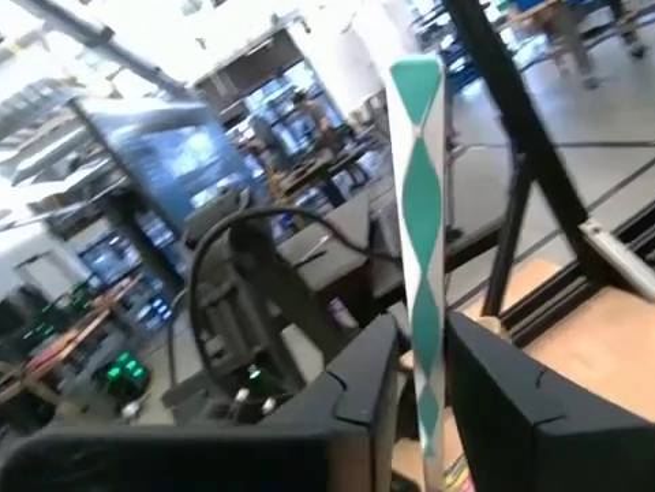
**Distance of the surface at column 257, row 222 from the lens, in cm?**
Depth: 45.6 cm.

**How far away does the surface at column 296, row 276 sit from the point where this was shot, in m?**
0.525 m, roughly.

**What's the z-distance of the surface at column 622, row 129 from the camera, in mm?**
2939 mm, roughly.

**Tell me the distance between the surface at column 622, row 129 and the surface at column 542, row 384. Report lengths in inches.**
Roughly 143.5 in in a straight line.

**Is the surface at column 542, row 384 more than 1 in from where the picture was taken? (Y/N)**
Y

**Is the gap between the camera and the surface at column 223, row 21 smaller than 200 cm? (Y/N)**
N

